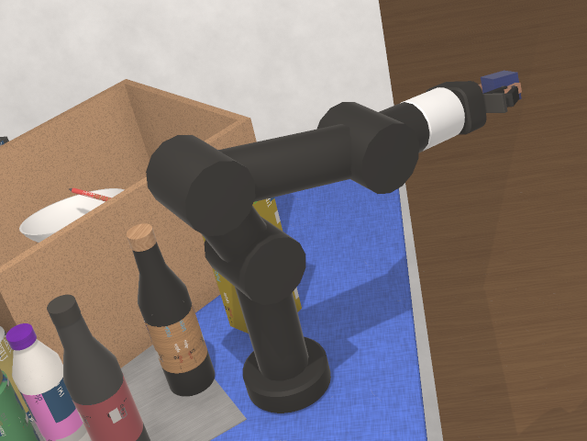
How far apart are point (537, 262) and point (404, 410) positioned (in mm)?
1578

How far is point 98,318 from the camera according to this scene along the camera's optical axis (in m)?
1.104

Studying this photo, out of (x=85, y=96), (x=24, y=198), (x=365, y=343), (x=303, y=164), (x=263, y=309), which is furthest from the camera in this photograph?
(x=85, y=96)

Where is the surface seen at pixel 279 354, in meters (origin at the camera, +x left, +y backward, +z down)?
(0.016, -1.004, 0.153)

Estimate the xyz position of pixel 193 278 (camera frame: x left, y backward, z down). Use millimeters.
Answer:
(136, -1199, 80)

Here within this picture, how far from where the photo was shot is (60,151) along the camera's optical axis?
1.328 metres

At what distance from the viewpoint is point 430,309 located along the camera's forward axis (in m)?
2.396

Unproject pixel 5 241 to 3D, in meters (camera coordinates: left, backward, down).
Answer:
(0.429, -1.306, 0.031)

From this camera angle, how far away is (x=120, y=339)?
1.139 m

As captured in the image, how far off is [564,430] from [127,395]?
1.311 meters

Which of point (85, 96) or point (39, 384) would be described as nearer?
point (39, 384)

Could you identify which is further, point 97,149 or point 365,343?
point 97,149

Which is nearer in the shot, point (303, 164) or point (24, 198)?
point (303, 164)

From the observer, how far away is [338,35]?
1.415m

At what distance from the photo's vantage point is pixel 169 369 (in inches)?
41.90

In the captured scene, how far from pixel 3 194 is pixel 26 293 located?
31.1cm

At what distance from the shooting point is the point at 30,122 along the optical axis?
1528mm

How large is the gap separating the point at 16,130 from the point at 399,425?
90.8 centimetres

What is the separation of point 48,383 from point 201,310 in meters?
0.288

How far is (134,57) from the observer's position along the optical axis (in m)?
1.451

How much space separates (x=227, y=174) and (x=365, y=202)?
54.7 centimetres

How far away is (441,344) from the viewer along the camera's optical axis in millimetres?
2276

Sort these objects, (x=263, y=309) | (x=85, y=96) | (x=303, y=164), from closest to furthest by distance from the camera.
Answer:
(x=303, y=164), (x=263, y=309), (x=85, y=96)
